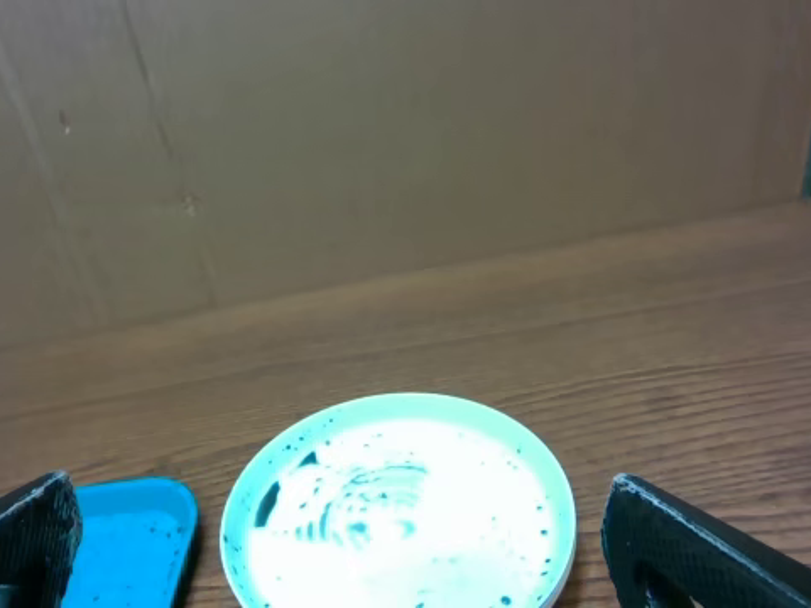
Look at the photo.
(1) You're looking through the wrist camera. How would you move to aim straight at the white plate at <401, 507>?
(A) left by 35 millimeters, down by 165 millimeters
(B) right by 35 millimeters, down by 165 millimeters
(C) right by 35 millimeters, up by 165 millimeters
(D) left by 35 millimeters, up by 165 millimeters
Solution: (B) right by 35 millimeters, down by 165 millimeters
(2) Q: in the end effector's frame, how should the end effector translate to align with the blue tray at <137, 512>?
(A) left by 134 millimeters, up by 206 millimeters
(B) left by 134 millimeters, down by 206 millimeters
(C) right by 134 millimeters, up by 206 millimeters
(D) right by 134 millimeters, down by 206 millimeters
Solution: (B) left by 134 millimeters, down by 206 millimeters
(3) In the approach direction, what's the distance between the fingertips and the white plate at <401, 507>?
(A) 547 millimeters
(B) 164 millimeters
(C) 299 millimeters
(D) 90 millimeters
Solution: (B) 164 millimeters
(4) How far must you still advance to be level with the blue tray at <137, 512>?
(A) 110 millimeters
(B) 357 millimeters
(C) 199 millimeters
(D) 61 millimeters
Solution: (C) 199 millimeters
